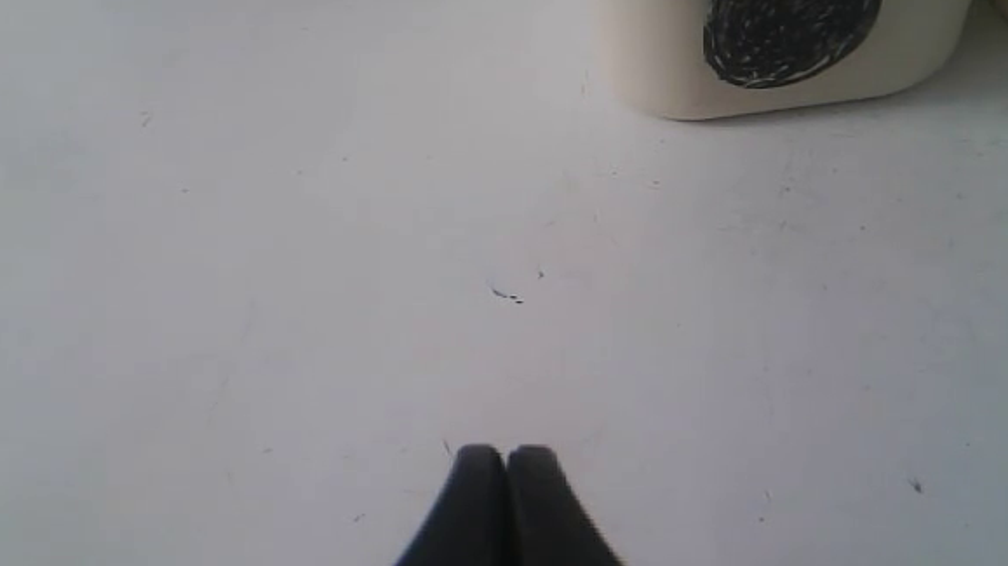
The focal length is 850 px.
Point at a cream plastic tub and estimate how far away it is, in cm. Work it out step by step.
Location: (838, 4)
Edge pixels: (598, 9), (967, 9)
Size in the image = 967 - 598 = 369 px
Actual size ≈ 14.5 cm
Distance from the camera = focal length × actual size / size in the image = 850 × 14.5 / 369 = 33.4 cm
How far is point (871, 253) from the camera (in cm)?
30.8
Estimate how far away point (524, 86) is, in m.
0.422
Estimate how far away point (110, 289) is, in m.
0.358
